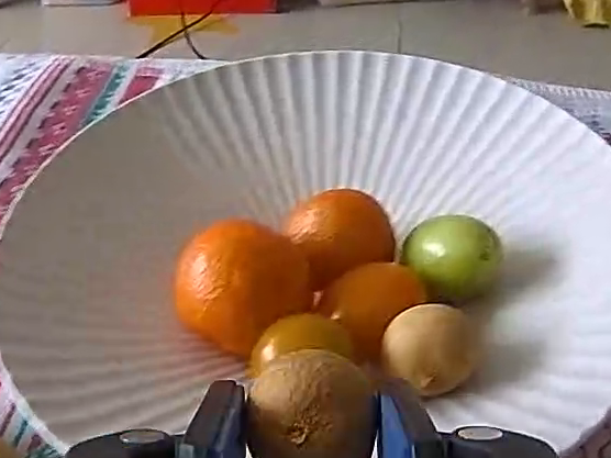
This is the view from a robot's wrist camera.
Q1. If the brown kiwi drifted to the left in the image, would it gain clearance from the green fruit at column 450, row 258?
A1. yes

Q2. Suppose the brown kiwi and the green fruit at column 450, row 258 traded spots. Would the brown kiwi then be nearer the camera than the green fruit at column 450, row 258?
A2. no

Q3. Is a small rightward camera yaw a good way to centre the white ribbed bowl at column 95, row 212?
A3. no

Q4. If the picture were rotated 90 degrees clockwise, would the brown kiwi appear above or below the tan fruit at column 428, row 349?
A4. above

Q5. If a depth image from this camera shows near things brighter, would the green fruit at column 450, row 258 appear brighter than the brown kiwi?
A5. no

